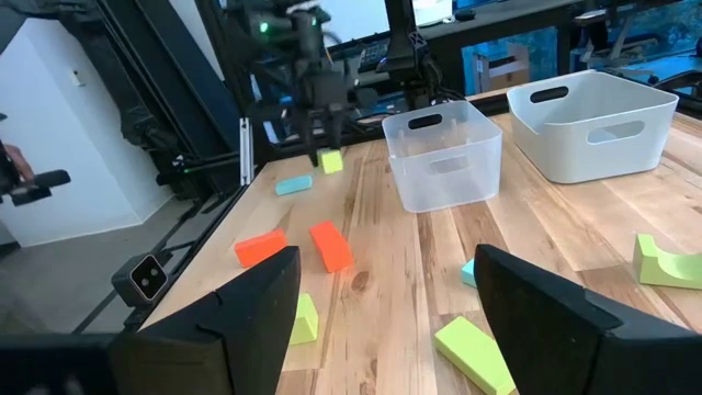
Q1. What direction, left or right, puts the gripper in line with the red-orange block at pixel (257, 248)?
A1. left

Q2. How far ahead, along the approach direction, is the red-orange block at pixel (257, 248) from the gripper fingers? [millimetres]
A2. 293 millimetres

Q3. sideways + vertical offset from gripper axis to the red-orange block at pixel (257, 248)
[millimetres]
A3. 136 millimetres to the left and 157 millimetres down

